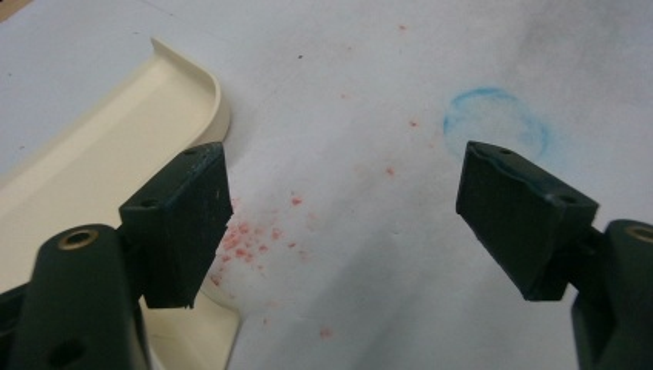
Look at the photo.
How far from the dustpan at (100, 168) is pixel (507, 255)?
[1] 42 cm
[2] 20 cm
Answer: 2
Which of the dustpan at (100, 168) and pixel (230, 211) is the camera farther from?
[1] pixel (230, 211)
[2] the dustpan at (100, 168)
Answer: 2
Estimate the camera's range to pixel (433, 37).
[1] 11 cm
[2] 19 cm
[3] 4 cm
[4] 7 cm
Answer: 2
